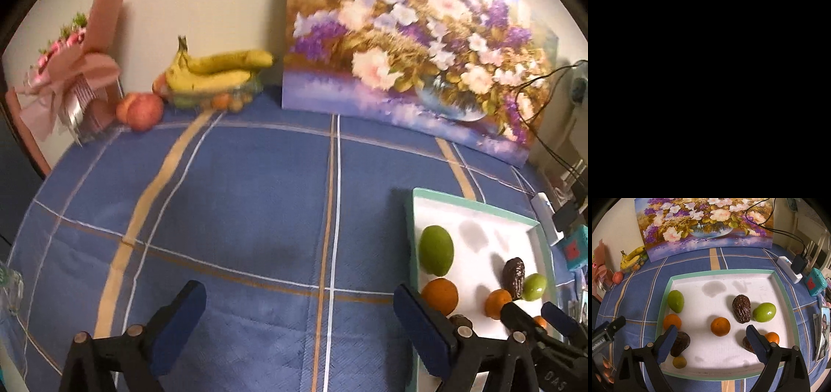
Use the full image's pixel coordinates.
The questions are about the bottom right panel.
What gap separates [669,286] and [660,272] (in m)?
0.127

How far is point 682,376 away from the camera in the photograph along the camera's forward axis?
127 mm

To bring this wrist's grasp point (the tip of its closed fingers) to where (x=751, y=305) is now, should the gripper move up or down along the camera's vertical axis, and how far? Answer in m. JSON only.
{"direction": "up", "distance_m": 0.026}

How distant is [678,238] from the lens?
29.4 centimetres

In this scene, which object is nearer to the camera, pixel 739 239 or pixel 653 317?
pixel 653 317

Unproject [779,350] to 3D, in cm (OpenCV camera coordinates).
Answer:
(6.1, 4.4, 5.4)

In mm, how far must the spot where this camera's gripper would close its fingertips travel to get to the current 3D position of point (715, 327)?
27

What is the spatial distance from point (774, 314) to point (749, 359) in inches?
3.99

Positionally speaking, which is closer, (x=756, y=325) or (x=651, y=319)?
(x=756, y=325)

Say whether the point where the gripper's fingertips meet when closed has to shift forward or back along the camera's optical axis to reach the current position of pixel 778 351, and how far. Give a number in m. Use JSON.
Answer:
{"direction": "back", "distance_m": 0.076}

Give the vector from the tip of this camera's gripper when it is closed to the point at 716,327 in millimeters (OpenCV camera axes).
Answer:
(9, 11, 23)

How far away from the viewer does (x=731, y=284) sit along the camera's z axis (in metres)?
0.226

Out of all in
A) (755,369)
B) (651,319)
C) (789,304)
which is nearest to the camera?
(755,369)

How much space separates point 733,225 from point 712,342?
0.394 meters

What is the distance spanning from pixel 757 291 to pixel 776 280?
72 millimetres

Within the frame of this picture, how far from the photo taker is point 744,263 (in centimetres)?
26.6

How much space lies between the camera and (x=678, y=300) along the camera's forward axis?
0.185 m

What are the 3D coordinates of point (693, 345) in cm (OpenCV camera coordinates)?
(-3.6, 8.9, 16.4)

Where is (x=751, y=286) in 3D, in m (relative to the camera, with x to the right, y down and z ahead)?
(0.105, -0.036, 0.219)

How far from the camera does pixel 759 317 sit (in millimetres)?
154

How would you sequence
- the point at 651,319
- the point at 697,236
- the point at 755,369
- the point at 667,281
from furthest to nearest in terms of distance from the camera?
1. the point at 697,236
2. the point at 667,281
3. the point at 651,319
4. the point at 755,369

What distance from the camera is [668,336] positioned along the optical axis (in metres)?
0.081

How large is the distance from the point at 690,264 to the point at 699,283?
10.0cm

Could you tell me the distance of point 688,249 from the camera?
0.333 m

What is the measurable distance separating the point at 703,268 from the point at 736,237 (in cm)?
20.6

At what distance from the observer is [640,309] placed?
0.732ft
